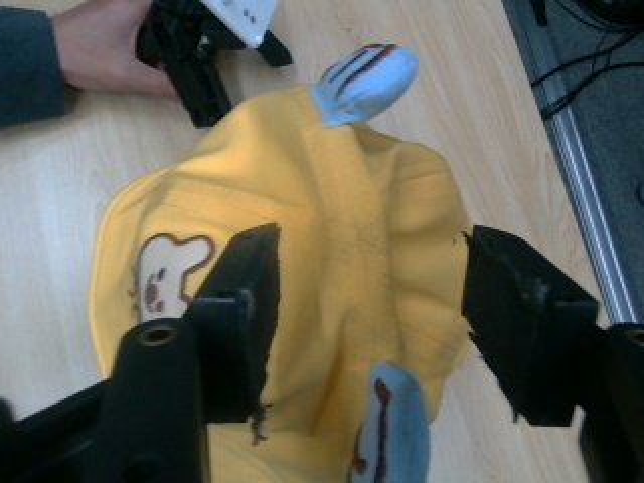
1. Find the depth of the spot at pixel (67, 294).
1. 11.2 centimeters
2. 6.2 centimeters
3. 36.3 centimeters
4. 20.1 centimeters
3
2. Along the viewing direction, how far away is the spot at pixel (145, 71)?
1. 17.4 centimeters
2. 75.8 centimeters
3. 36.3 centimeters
3
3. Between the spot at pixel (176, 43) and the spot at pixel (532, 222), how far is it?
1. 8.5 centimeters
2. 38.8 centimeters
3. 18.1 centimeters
2
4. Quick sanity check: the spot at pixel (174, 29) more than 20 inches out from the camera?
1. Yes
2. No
2
